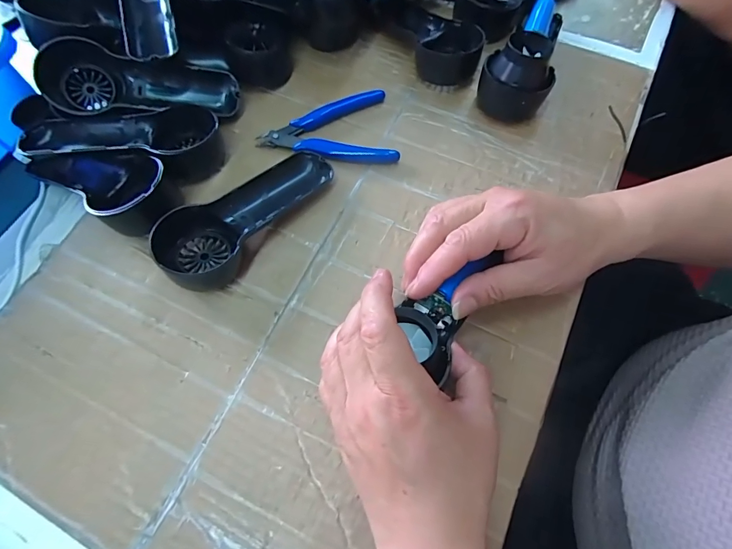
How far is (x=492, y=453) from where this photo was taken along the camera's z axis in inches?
8.12

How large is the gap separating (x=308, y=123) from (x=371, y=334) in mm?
229

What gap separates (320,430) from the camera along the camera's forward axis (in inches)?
10.30

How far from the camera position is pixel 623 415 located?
28.4cm

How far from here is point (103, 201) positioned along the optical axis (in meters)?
0.310

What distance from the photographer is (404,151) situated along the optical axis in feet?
1.142

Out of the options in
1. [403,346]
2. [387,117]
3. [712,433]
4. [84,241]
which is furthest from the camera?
[387,117]

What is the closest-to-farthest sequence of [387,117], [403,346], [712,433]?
[403,346] < [712,433] < [387,117]

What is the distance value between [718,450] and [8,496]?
432 mm

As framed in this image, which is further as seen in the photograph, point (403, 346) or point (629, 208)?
point (629, 208)

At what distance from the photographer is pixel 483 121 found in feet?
1.187

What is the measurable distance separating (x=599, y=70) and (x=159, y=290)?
0.451m

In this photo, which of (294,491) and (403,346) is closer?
(403,346)

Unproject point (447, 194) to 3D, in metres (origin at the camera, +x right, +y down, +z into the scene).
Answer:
(0.070, -0.068, 0.335)

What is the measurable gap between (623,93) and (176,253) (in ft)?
1.401

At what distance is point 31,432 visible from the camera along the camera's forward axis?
0.858 feet

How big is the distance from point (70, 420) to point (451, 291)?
26.9 centimetres

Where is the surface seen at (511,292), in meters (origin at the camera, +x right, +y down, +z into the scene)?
(0.091, 0.011, 0.247)

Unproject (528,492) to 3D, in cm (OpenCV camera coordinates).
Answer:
(16.6, 22.4, 40.2)

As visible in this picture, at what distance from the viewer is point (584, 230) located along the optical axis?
0.240 metres

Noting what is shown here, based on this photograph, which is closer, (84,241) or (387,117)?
(84,241)

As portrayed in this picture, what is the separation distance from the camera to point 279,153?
0.347m

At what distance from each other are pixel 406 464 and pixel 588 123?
33.9 centimetres
